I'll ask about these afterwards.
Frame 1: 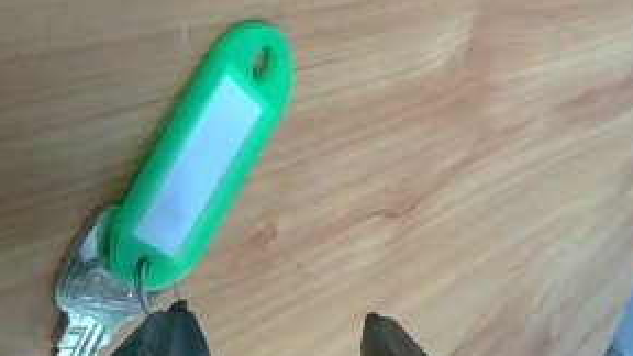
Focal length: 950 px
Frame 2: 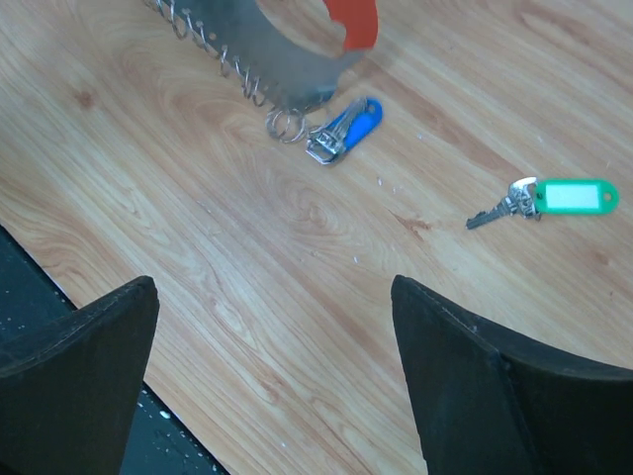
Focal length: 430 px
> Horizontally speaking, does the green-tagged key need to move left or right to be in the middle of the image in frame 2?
Left.
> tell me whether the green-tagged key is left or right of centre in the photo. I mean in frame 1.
Left.
